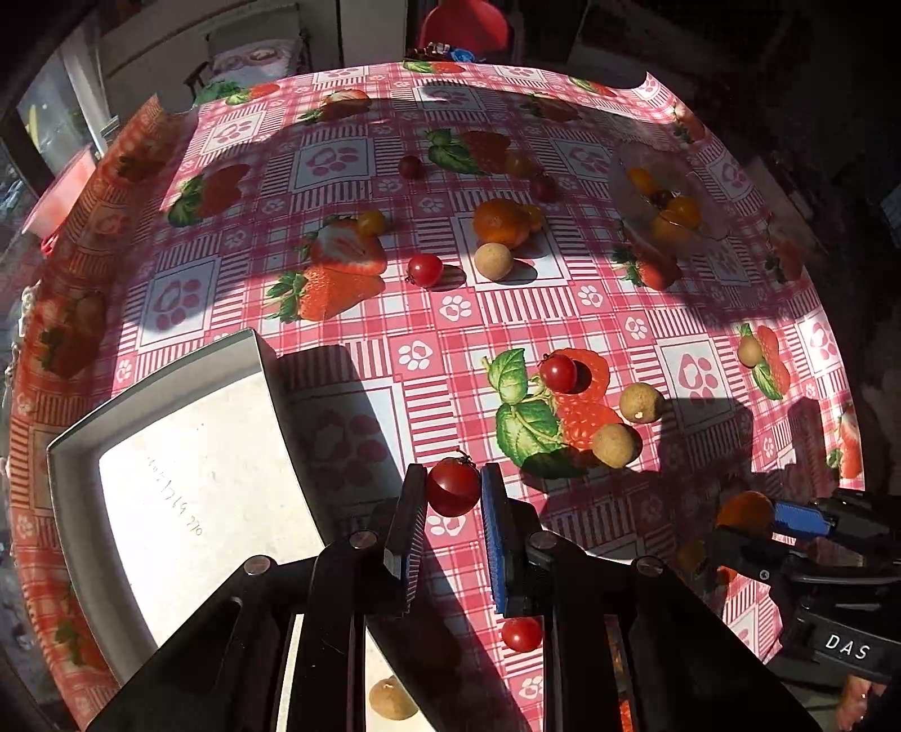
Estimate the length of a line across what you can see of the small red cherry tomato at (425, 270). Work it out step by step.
Real size: about 2.1 cm
Endpoints: (408, 268), (442, 272)
Apparent size = sqrt((442 - 408)^2 + (272 - 268)^2) = 34 px
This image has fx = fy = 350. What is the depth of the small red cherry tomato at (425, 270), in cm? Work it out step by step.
Distance = focal length * real size / apparent size = 350 * 2.1 / 34 = 21.6 cm
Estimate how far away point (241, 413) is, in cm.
17.2
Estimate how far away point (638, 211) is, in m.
0.227
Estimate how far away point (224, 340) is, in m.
0.150
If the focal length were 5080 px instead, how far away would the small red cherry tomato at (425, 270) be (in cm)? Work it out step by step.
Distance = focal length * real size / apparent size = 5080 * 2.1 / 34 = 313.8 cm
